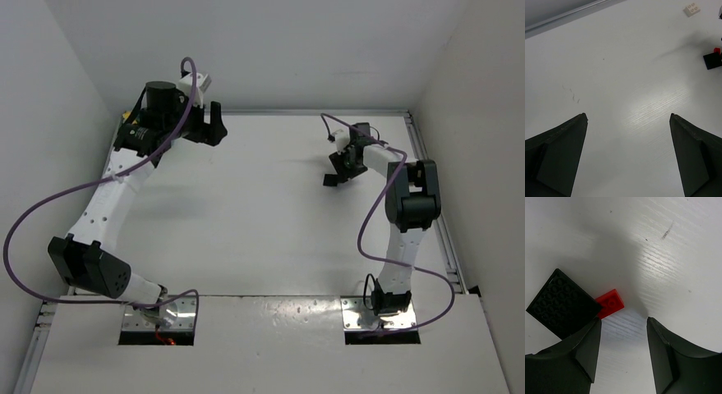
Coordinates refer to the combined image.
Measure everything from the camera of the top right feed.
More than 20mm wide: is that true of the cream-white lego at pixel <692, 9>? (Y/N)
Y

